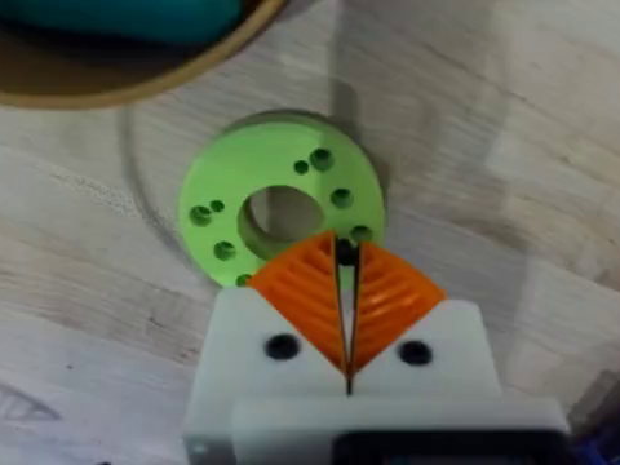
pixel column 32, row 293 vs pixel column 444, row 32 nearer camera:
Pixel column 444, row 32.
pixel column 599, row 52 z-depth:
18 cm.
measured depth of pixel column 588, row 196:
21 cm.
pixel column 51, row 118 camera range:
21 cm.
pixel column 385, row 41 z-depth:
19 cm.
